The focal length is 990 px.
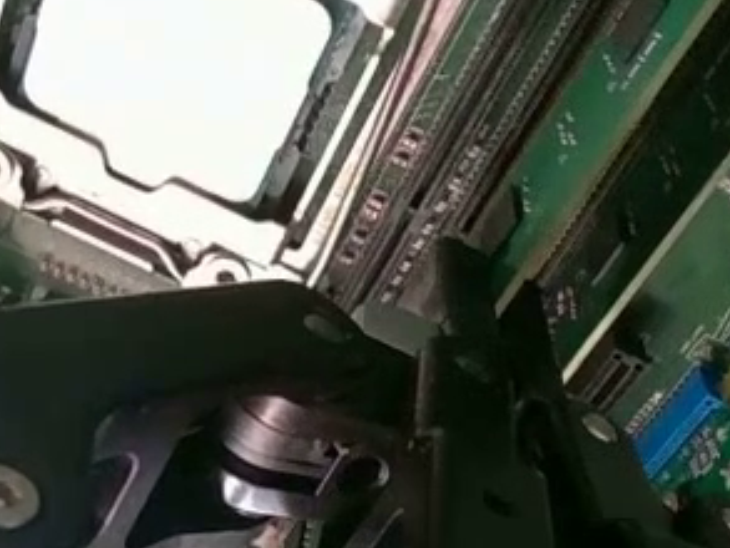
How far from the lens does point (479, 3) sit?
16.1 centimetres

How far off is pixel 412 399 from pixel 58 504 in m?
0.054

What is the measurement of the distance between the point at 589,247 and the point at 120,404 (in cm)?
9.8

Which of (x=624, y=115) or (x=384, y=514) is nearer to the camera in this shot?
(x=384, y=514)

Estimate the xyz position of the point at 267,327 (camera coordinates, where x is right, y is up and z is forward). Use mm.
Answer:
(-11, -6, 115)

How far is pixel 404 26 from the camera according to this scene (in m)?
0.162

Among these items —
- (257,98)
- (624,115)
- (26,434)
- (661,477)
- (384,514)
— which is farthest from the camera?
(661,477)

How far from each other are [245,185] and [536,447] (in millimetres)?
76

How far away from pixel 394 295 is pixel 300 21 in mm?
55

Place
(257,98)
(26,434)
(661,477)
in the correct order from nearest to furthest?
(26,434), (257,98), (661,477)

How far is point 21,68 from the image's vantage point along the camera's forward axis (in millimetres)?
172

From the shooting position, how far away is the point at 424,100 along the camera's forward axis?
0.170m

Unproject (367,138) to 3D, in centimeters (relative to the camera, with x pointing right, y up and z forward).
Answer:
(0.1, 2.3, 17.2)

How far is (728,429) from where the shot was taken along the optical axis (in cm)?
17.5

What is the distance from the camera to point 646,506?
11.6cm

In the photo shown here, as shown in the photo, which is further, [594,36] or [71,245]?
[71,245]

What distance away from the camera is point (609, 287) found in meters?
0.154

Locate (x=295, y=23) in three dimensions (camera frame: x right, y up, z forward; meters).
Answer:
(-0.011, 0.039, 0.161)

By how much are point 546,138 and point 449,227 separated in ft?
0.083

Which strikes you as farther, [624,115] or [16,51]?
[16,51]

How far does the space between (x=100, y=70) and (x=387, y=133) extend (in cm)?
4.9

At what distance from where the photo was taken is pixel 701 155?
0.145 metres

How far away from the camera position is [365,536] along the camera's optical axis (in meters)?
0.106
